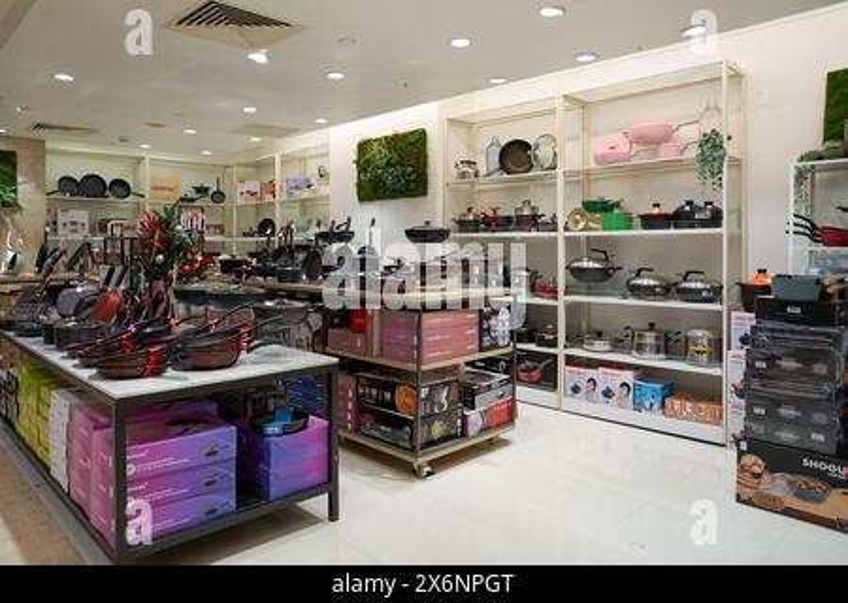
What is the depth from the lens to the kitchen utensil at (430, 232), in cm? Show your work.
Opposite edges: (404, 232), (450, 232)
Actual span parallel to the image plane ≈ 29.0 cm
Apparent span = 450 - 404 = 46 px
Focal length ≈ 610 px
Depth = focal length * actual span / apparent span = 610 * 29.0 / 46 = 384.6 cm
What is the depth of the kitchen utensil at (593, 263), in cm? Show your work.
Opposite edges: (571, 277), (609, 255)
Actual span parallel to the image plane ≈ 32.1 cm
Apparent span = sqrt((609 - 571)^2 + (277 - 255)^2) = 44 px
Depth = focal length * actual span / apparent span = 610 * 32.1 / 44 = 445.0 cm
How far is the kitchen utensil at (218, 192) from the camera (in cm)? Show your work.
Opposite edges: (216, 178), (225, 202)
Actual span parallel to the image plane ≈ 36.3 cm
Apparent span = sqrt((225 - 216)^2 + (202 - 178)^2) = 26 px
Depth = focal length * actual span / apparent span = 610 * 36.3 / 26 = 851.7 cm
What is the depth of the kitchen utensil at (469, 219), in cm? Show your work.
Opposite edges: (453, 220), (481, 220)
Actual span parallel to the image plane ≈ 23.9 cm
Apparent span = 481 - 453 = 28 px
Depth = focal length * actual span / apparent span = 610 * 23.9 / 28 = 520.7 cm
